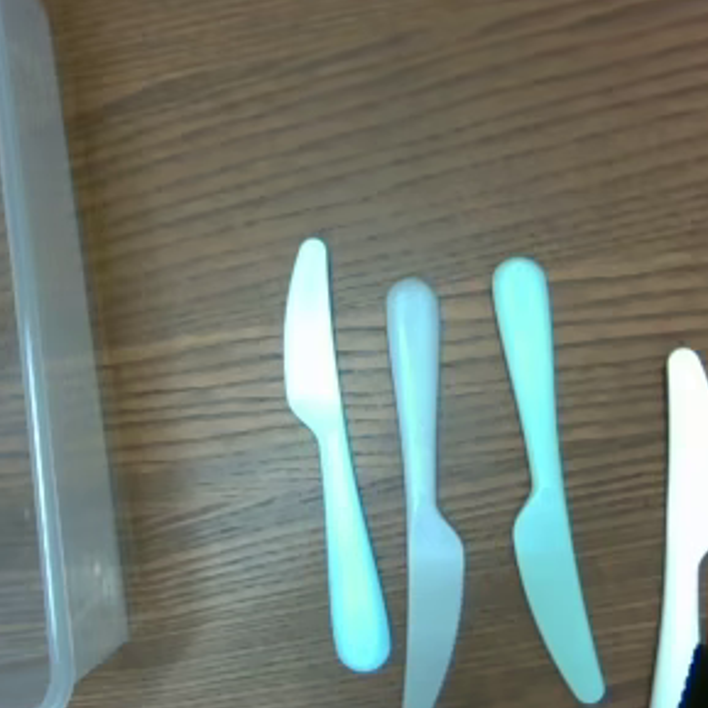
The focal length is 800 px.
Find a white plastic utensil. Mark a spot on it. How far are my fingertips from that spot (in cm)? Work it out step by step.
Where the fingertips would meet: at (290, 687), depth: about 9.5 cm
White plastic utensil: at (410, 300), depth: about 33.0 cm
Forward = object depth - fingertip depth = 33.0 - 9.5 = 23.5 cm
Right of the fingertips: about 4.9 cm
Down from the fingertips: about -7.4 cm
Distance = sqrt(forward^2 + right^2 + down^2) = sqrt(23.5^2 + 4.9^2 + (-7.4)^2) = 25.1 cm
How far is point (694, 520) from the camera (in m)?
0.307
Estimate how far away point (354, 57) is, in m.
0.352
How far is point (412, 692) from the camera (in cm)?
31.0
